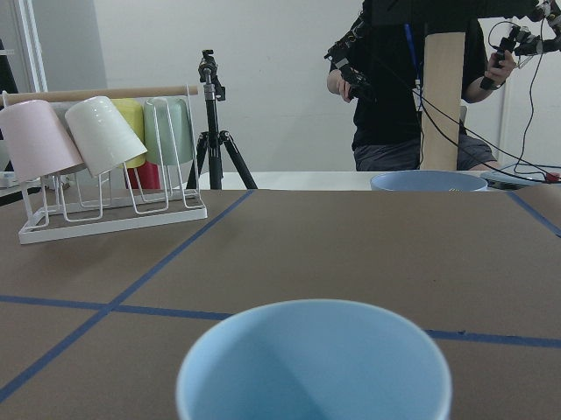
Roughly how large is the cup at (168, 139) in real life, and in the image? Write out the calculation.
Physical span ≈ 9.2 cm
Edge pixels: (167, 97), (169, 165)
Span in pixels = √((169 − 167)² + (165 − 97)²) = 68 px
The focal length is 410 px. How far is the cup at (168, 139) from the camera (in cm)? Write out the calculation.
Distance = focal length × physical span / span in pixels = 410 × 9.2 / 68 = 55.5 cm
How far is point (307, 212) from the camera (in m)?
0.56
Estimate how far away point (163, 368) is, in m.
0.26
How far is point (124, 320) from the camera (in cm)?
31.4
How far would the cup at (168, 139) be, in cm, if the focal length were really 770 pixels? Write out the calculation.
Distance = focal length × physical span / span in pixels = 770 × 9.2 / 68 = 104.2 cm
